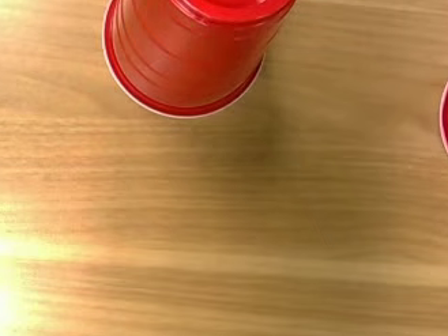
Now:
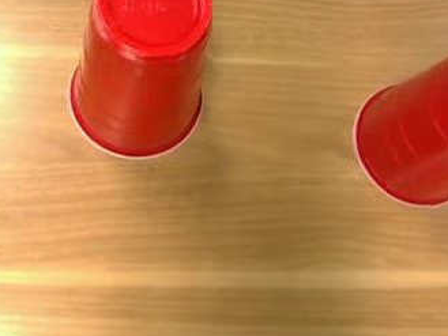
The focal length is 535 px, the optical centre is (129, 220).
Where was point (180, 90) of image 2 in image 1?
[249, 52]
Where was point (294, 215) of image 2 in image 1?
[357, 196]
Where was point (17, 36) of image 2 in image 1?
out of view
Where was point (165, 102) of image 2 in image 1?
[228, 65]
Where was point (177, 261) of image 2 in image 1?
[217, 242]
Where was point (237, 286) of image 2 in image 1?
[282, 274]
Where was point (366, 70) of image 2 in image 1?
out of view
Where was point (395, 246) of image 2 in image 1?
out of view
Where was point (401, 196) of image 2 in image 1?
out of view
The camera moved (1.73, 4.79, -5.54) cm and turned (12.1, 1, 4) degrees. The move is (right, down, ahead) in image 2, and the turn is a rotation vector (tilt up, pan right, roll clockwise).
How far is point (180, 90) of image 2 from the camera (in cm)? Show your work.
Match in image 1: (249, 52)
Lens distortion: small
Without the rotation = (249, 52) rotated by (-12.1, -1, -4) degrees = (227, 163)
Disparity in y = 163 - 90 = 73 px
Pixels from centre = 163 - 220 = -57 px
Depth = (focal length · move down - pixels from centre · move ahead) / disparity = (535 · 4.79 - (-57) · (-5.54)) / 73 = (2562.65 - 315.78) / 73 = 2246.87 / 73 = 30.8 cm
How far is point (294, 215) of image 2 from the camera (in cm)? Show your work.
Match in image 1: (357, 196)
Lens distortion: small
Without the rotation = (357, 196) rotated by (-12.1, -1, -4) degrees = (350, 294)
Disparity in y = 294 - 215 = 79 px
Pixels from centre = 294 - 220 = 74 px
Depth = (focal length · move down - pixels from centre · move ahead) / disparity = (535 · 4.79 - 74 · (-5.54)) / 79 = (2562.65 - (-409.96)) / 79 = 2972.61 / 79 = 37.6 cm
